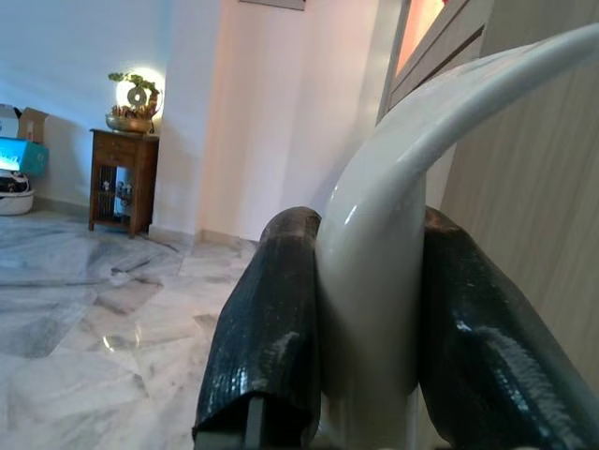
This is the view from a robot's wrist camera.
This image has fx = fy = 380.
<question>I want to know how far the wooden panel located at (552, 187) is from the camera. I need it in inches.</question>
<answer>Roughly 24.3in</answer>
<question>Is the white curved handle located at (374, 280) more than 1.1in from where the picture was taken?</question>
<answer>Yes</answer>
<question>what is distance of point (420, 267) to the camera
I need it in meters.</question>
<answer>Roughly 0.065m</answer>
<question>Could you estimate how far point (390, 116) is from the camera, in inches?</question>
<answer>Roughly 2.7in</answer>
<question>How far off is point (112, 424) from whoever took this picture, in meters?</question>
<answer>Roughly 1.114m</answer>
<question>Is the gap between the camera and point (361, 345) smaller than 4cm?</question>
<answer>No</answer>
